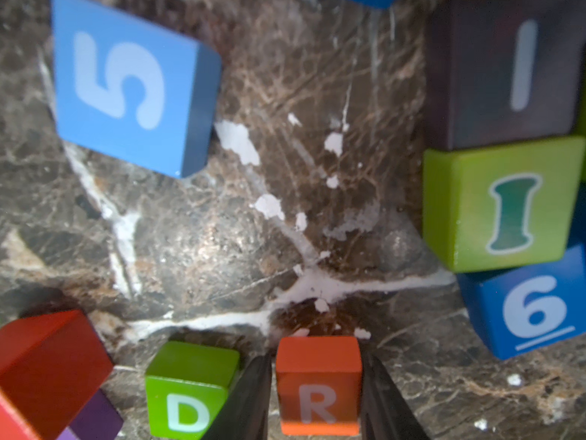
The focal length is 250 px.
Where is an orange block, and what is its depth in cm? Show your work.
Position in the image: (319, 365)
Edges: (276, 385), (360, 386)
Size in pixels = sqrt((360 - 276)^2 + (386 - 385)^2) = 84 px
Real size: about 2.7 cm
Depth = focal length * real size / size in pixels = 250 * 2.7 / 84 = 8.0 cm
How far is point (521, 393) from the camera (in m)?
0.105
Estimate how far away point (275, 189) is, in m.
0.078
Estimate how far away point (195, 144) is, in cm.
6.6
